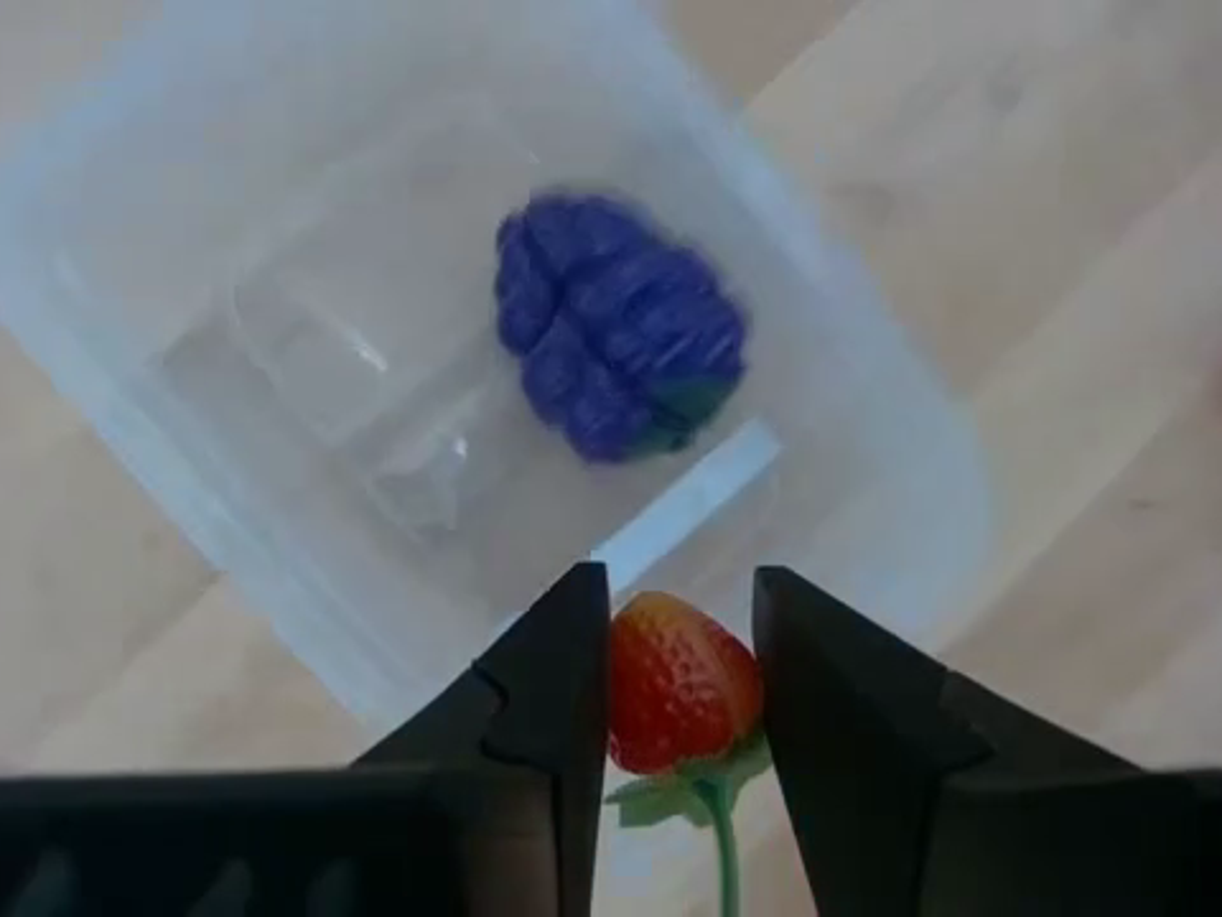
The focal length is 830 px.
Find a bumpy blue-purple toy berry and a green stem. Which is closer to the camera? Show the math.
Bumpy blue-purple toy berry: pixel (619, 319), depth ≈ 15.8 cm
Green stem: pixel (709, 790), depth ≈ 10.1 cm
Comparison: 10.1 < 15.8
Answer: green stem
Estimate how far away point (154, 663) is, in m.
0.193
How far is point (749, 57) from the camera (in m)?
0.208
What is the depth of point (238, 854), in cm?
3.5
